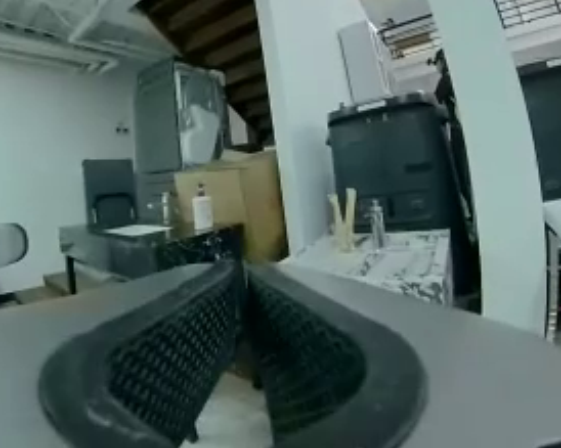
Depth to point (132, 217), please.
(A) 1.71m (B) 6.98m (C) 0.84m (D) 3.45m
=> D
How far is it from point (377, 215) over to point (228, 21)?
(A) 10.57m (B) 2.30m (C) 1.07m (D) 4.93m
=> B
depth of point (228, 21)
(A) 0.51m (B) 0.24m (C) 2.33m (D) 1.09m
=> C
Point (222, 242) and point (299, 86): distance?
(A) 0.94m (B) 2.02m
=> A
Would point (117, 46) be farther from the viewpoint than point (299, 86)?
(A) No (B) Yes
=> B
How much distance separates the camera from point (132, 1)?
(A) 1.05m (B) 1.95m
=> B
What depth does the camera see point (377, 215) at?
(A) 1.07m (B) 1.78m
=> A
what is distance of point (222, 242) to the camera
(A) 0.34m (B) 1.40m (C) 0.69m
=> B
